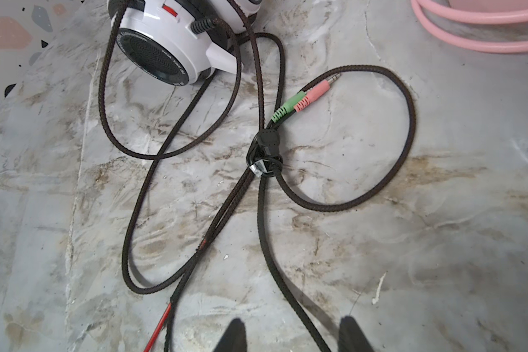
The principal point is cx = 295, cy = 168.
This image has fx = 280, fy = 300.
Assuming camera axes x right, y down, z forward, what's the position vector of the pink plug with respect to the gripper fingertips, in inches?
(1.1, -4.6, 5.4)
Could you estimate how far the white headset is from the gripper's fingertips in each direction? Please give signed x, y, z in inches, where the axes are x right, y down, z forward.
(-3.7, -5.5, 5.4)
